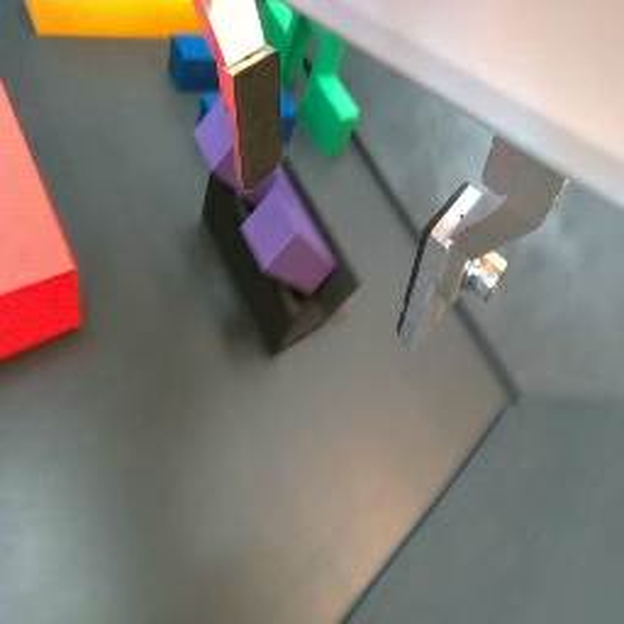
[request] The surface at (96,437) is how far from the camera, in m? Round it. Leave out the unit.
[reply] 0.24
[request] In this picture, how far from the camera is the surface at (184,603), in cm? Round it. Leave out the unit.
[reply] 22
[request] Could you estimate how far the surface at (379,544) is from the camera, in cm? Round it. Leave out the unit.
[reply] 28
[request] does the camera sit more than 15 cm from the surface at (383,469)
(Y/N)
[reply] Y.
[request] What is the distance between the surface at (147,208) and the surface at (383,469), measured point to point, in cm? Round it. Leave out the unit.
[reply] 26
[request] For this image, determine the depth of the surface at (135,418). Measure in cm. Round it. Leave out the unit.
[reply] 25
